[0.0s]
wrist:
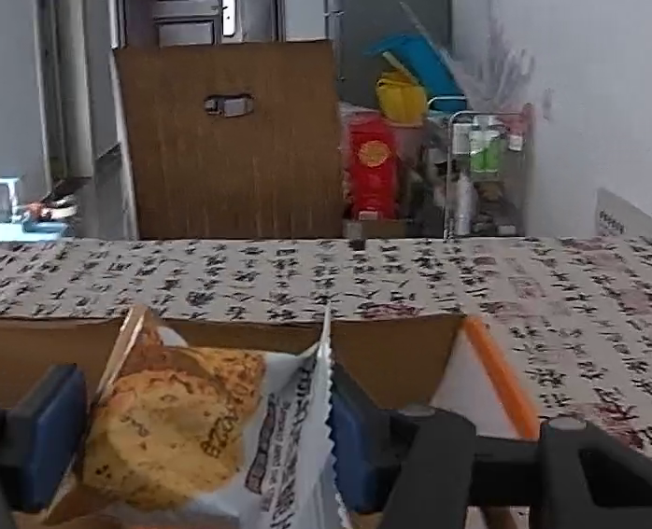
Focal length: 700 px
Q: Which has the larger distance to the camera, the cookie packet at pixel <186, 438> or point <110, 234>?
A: Point <110, 234>
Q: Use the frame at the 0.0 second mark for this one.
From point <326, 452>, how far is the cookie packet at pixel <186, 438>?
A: ~27 mm
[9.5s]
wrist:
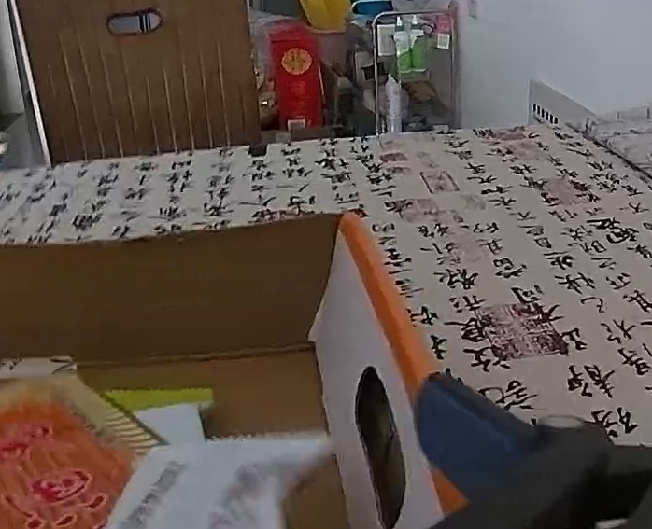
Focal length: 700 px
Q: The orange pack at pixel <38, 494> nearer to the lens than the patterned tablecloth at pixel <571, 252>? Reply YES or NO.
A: YES
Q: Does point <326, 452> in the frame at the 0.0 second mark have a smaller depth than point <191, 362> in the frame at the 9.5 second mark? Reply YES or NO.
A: YES
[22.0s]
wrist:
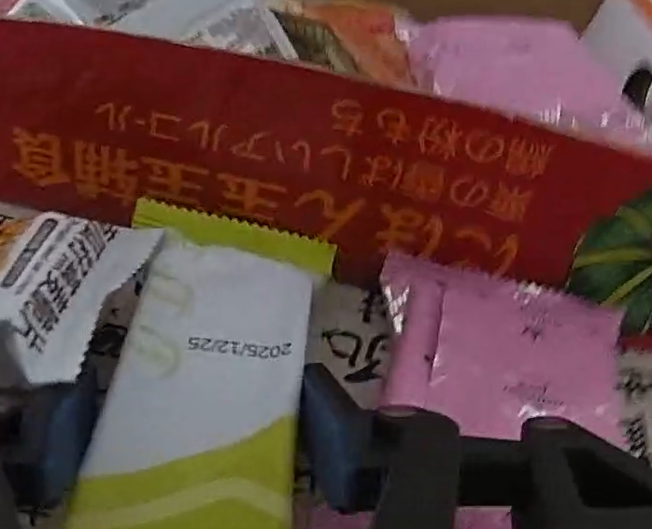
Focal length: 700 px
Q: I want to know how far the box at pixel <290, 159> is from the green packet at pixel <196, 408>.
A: ~83 mm
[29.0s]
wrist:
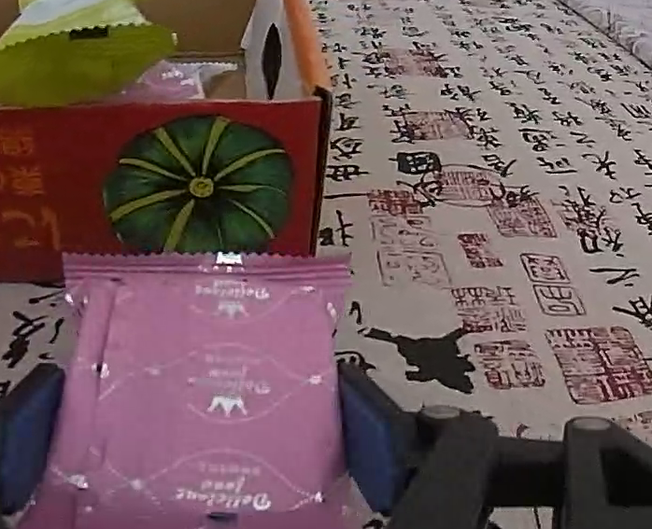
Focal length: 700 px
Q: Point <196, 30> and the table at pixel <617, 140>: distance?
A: ~256 mm
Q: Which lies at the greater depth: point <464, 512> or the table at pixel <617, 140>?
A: The table at pixel <617, 140>
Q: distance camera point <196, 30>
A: ~400 mm
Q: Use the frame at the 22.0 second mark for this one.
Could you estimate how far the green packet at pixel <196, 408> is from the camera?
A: ~124 mm
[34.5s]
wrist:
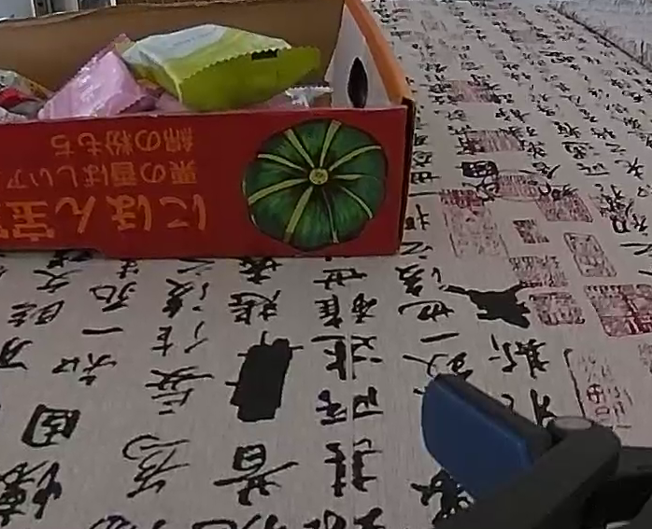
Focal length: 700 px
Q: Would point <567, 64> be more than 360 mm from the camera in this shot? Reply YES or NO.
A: YES
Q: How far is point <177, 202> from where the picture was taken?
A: ~285 mm
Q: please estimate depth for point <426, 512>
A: ~192 mm
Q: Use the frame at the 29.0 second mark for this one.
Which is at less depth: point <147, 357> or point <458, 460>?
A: Point <458, 460>
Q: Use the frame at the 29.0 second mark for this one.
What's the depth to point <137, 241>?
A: ~221 mm
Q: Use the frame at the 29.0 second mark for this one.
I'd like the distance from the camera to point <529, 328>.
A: ~231 mm
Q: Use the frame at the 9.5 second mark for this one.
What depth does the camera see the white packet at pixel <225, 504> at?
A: ~182 mm
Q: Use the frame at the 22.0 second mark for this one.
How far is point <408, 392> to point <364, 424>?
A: ~59 mm
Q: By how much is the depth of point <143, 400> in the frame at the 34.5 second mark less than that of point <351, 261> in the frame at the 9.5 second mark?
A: 53 mm
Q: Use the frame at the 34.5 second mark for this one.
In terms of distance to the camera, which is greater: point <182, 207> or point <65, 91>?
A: Point <65, 91>
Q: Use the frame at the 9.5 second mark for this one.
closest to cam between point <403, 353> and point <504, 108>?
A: Point <403, 353>
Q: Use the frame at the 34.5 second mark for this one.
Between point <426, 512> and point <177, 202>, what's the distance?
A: ~163 mm
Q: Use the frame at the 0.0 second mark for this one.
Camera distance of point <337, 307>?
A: ~528 mm
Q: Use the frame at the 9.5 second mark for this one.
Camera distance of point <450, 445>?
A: ~117 mm
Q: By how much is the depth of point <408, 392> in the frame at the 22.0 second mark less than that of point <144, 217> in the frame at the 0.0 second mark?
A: 993 mm
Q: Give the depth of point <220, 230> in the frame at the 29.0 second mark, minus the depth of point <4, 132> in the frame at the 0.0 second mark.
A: -2584 mm
